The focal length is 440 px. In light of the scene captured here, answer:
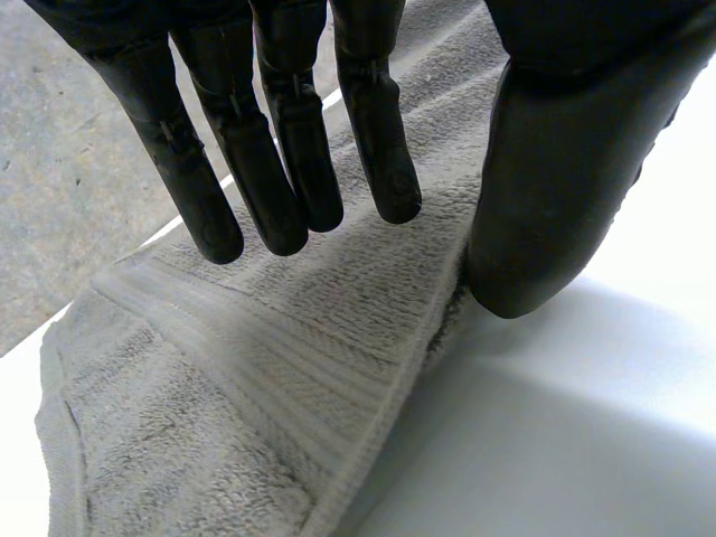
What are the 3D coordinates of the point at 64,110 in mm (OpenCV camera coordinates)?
(-333, -183, 491)

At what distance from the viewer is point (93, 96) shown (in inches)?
19.87

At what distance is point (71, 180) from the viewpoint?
1.653 ft

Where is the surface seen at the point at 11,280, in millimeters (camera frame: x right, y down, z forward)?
(-388, 9, 485)

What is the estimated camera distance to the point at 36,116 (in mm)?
478

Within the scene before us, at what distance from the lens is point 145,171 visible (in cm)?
54.5

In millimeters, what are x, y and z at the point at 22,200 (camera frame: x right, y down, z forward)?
(-372, -79, 482)

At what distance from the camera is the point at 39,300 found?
502 millimetres

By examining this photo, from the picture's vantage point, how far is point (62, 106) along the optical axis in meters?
0.490

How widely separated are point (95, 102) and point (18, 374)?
12.23 inches

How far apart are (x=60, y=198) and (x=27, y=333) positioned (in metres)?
0.160

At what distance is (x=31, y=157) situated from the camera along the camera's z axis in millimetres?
481

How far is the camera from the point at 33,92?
47.4 cm

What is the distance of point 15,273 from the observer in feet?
1.596
